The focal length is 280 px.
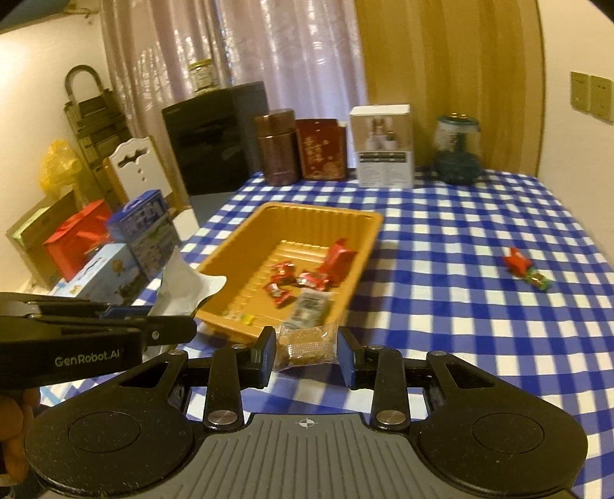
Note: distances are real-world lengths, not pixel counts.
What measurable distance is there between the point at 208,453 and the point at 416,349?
0.300 m

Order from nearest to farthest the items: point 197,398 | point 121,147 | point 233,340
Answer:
point 197,398
point 233,340
point 121,147

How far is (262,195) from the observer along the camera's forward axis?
2.297 ft

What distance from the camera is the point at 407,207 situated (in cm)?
55.8

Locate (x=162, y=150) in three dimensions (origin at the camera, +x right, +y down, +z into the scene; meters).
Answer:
(-1.092, -0.882, 1.868)

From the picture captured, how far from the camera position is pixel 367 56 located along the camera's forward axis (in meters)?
0.566

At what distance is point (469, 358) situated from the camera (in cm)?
27.5

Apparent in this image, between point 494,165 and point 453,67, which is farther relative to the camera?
point 494,165

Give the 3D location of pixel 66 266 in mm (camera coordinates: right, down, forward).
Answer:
(-986, 2, 875)

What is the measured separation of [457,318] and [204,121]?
3.109 ft

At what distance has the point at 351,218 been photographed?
45.3 centimetres

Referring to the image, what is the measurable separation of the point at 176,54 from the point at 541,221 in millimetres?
2035

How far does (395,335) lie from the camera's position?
324 millimetres

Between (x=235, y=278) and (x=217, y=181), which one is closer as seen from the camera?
(x=235, y=278)

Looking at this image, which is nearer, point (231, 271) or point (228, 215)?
point (231, 271)

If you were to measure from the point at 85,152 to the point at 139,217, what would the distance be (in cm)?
132.6

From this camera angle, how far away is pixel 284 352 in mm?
139

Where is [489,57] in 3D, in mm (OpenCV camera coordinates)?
(460, -525, 464)

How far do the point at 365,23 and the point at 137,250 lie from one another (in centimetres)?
96.5

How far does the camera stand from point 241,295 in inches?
16.68

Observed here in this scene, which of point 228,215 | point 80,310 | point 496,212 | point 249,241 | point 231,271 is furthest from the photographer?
point 228,215

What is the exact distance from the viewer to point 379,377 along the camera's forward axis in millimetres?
76

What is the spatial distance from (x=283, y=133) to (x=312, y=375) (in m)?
0.585
